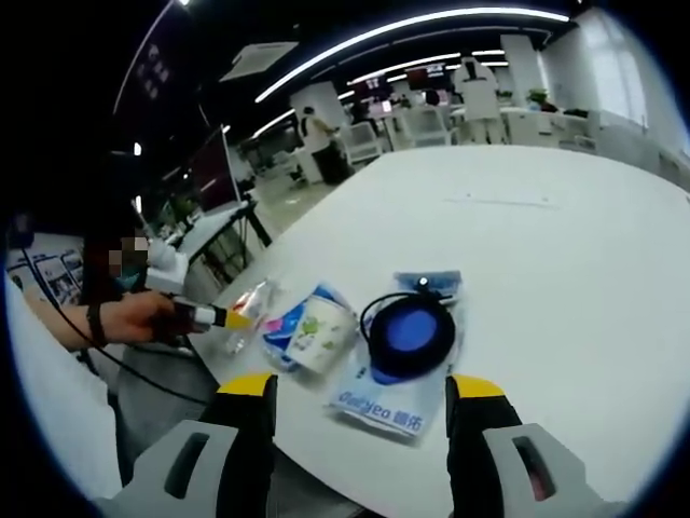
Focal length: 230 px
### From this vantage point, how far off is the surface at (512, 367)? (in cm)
That's 18.6 cm.

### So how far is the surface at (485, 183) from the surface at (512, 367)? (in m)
It comes to 0.495 m.

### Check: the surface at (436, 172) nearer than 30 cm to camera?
no

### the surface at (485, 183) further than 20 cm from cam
yes

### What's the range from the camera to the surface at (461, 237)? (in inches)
Maybe 14.8 in.

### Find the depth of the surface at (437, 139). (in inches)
Close to 86.5 in.

